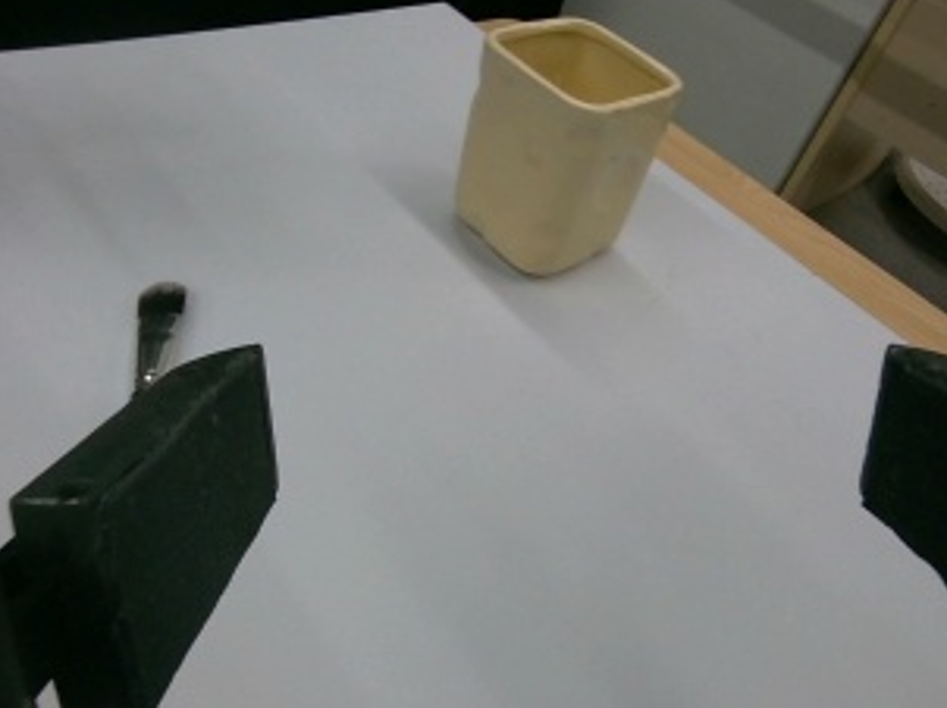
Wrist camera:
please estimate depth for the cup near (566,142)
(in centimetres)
Approximately 31.5 cm
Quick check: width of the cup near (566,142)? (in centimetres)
Approximately 9.9 cm
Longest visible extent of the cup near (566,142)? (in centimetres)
Approximately 14.0 cm
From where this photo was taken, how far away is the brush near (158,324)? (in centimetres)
Approximately 29.8 cm
